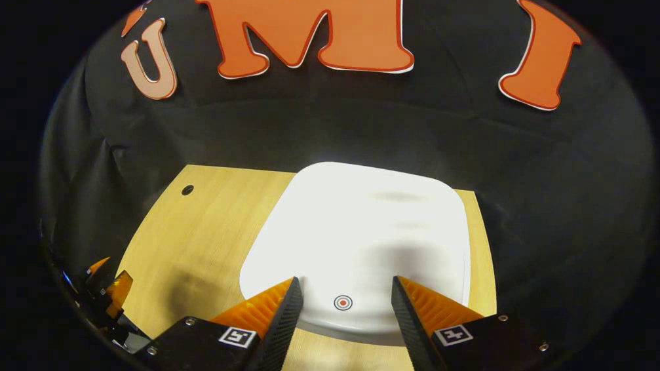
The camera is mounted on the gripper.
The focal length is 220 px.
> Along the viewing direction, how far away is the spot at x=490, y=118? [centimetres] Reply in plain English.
The spot at x=490, y=118 appears at a camera distance of 28.1 cm.
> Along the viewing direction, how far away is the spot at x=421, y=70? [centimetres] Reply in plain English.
In this image, the depth of the spot at x=421, y=70 is roughly 25.1 cm.
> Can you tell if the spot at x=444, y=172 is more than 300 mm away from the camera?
Yes
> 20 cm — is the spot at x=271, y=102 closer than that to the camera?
No
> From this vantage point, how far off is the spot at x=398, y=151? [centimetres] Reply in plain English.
The spot at x=398, y=151 sits 43.4 cm from the camera.
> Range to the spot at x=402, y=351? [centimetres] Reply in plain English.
The range from the camera to the spot at x=402, y=351 is 25.9 cm.
